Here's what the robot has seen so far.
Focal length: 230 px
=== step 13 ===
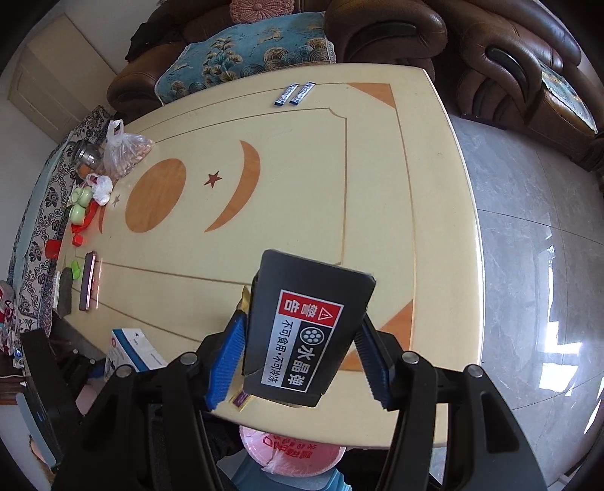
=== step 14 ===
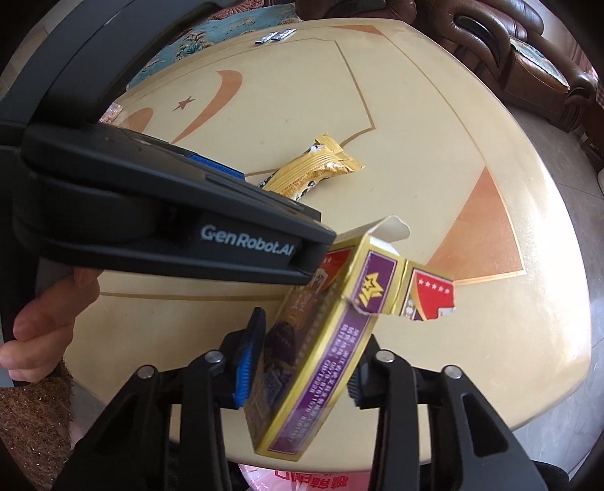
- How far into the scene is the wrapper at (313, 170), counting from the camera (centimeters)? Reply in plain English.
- The distance from the camera to the wrapper at (313, 170) is 13.7 cm.
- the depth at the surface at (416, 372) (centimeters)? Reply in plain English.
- Judging by eye, the surface at (416, 372) is 7.1 cm from the camera.
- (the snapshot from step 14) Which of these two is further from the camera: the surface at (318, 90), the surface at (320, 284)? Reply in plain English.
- Of the surface at (318, 90) and the surface at (320, 284), the one with the larger depth is the surface at (318, 90).
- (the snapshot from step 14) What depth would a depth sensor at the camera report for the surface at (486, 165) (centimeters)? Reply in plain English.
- Measured from the camera, the surface at (486, 165) is 14.4 cm away.
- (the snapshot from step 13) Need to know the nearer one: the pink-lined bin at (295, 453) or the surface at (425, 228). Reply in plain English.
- For the pink-lined bin at (295, 453) versus the surface at (425, 228), closer to the camera is the surface at (425, 228).
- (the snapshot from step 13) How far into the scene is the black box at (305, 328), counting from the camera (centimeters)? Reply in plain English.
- Measured from the camera, the black box at (305, 328) is 10.2 cm away.
